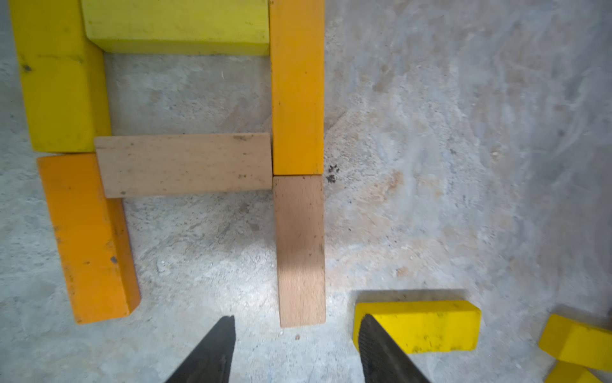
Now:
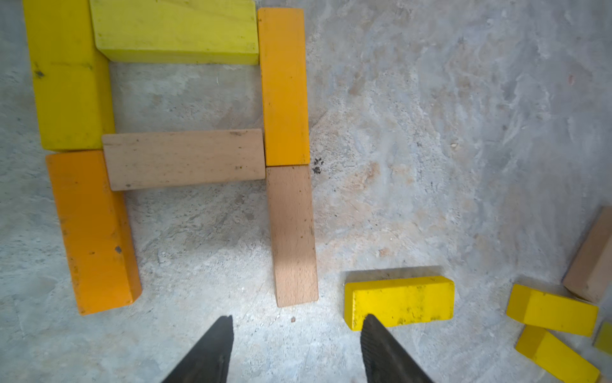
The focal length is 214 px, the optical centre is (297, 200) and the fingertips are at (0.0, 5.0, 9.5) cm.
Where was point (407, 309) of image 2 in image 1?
[424, 337]
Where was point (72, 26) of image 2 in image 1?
[60, 13]
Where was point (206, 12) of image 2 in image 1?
out of view
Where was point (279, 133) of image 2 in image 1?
[289, 138]
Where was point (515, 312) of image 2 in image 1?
[549, 346]
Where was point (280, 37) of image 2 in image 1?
[295, 23]
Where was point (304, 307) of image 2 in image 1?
[310, 326]
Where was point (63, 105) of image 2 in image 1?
[52, 104]
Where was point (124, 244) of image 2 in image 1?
[120, 254]
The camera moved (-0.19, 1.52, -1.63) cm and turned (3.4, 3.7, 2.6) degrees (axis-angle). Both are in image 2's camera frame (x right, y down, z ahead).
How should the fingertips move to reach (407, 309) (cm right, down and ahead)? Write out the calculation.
Match in image 1: (424, 337)
Lens distortion: small
Corrected for the turn = (424, 337) rotated by (-3.4, -3.7, -2.6) degrees = (417, 344)
Disparity in y = 344 - 309 = 35 px
Pixels from centre = 344 - 200 = 144 px
Depth = (focal length * move down - pixels from centre * move ahead) / disparity = (214 * 1.52 - 144 * (-1.63)) / 35 = (325.28 - (-234.72)) / 35 = 560 / 35 = 16.0 cm
Right of the camera ≈ 8.3 cm
Down from the camera ≈ 7.6 cm
From the fingertips = (right, down, depth) - fingertips = (8.3, 7.6, 16.0) - (0.0, 5.0, 9.5) = (8.3, 2.6, 6.5) cm
Would closing now pinch that exact spot? no
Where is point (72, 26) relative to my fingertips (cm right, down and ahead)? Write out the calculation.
Match in image 1: (60, 13)
Lens distortion: small
Corrected for the turn = (60, 13) rotated by (-3.4, -3.7, -2.6) degrees = (31, 32)
Disparity in x = 31 - 72 = -41 px
Pixels from centre = 31 - 297 = -266 px
Depth = (focal length * move right - pixels from centre * move ahead) / disparity = (214 * (-0.19) - (-266) * (-1.63)) / (-41) = (-40.66 - 433.58) / (-41) = -474.24 / (-41) = 11.6 cm
Right of the camera ≈ -12.2 cm
Down from the camera ≈ -8.9 cm
From the fingertips = (right, down, depth) - fingertips = (-12.2, -8.9, 11.6) - (0.0, 5.0, 9.5) = (-12.2, -13.9, 2.1) cm
Would closing now pinch that exact spot? no
